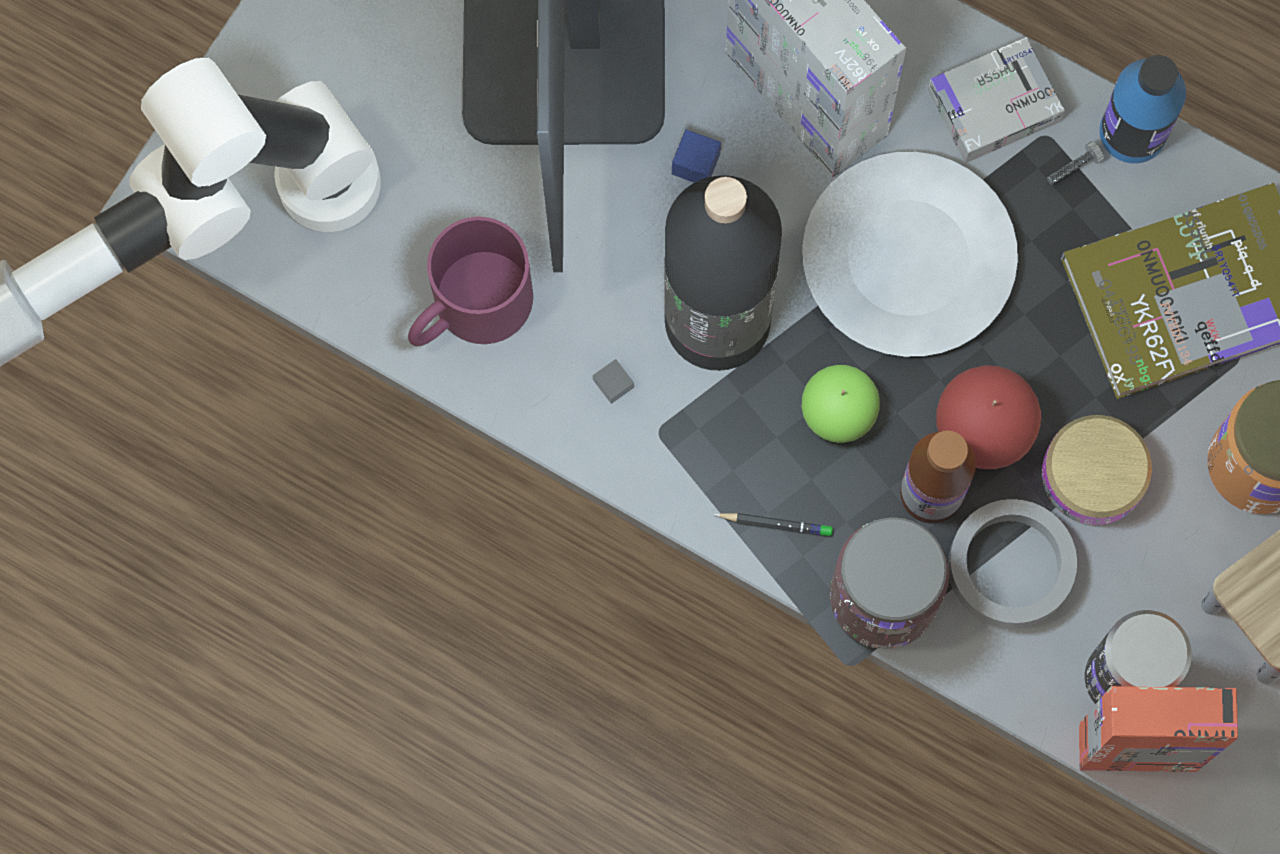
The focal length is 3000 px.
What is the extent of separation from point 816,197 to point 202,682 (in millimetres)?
1136

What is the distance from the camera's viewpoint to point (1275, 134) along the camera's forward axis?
11.402ft

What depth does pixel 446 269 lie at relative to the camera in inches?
97.74

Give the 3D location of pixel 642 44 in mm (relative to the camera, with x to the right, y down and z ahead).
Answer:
(2, -322, 2530)

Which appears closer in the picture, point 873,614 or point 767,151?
point 873,614

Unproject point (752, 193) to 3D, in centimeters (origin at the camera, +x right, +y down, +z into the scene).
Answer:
(8.4, -17.3, 223.1)

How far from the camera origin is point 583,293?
2485mm

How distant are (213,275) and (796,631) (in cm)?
105.3

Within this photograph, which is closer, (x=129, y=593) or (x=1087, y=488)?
(x=1087, y=488)

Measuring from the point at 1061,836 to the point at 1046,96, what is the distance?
1.067 m

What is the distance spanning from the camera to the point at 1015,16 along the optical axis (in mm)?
3514

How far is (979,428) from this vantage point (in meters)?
2.379

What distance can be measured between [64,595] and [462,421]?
3.380 ft

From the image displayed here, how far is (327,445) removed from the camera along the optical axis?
11.120ft

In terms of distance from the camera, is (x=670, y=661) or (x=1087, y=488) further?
(x=670, y=661)

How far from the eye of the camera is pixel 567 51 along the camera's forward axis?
2528mm

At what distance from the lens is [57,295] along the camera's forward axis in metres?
2.277
